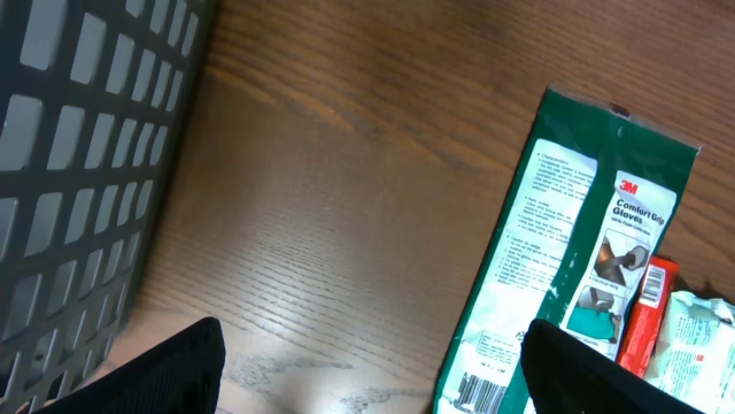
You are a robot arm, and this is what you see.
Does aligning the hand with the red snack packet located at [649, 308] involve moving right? yes
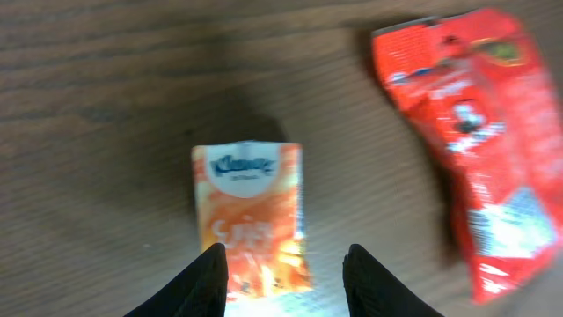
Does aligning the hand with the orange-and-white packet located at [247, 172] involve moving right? no
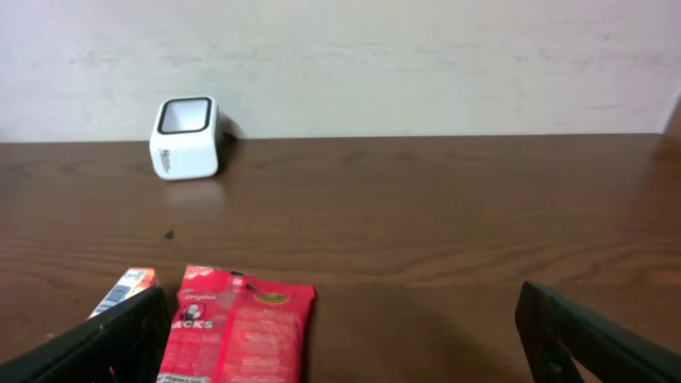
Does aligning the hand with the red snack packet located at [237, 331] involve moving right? no
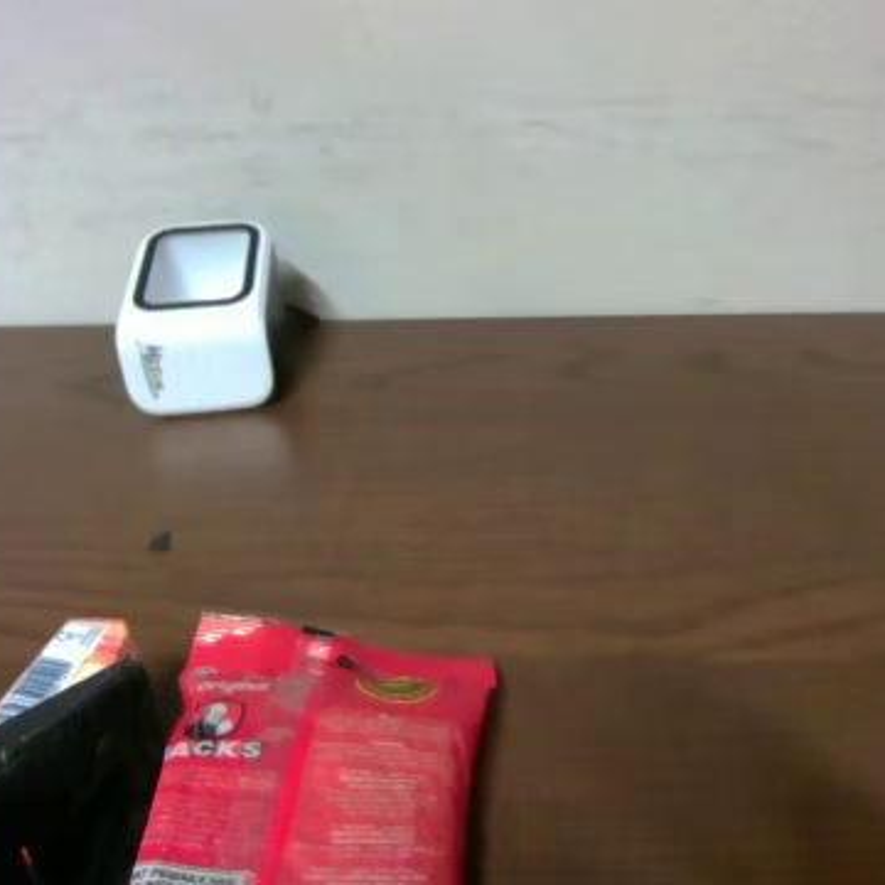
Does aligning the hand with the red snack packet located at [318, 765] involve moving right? no
